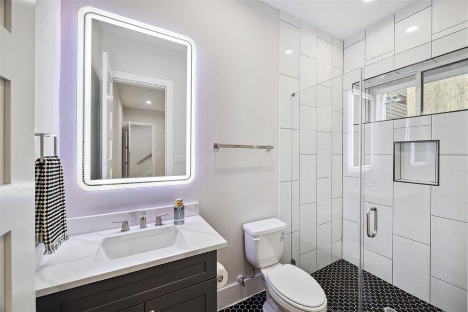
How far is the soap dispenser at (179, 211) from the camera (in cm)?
133.5
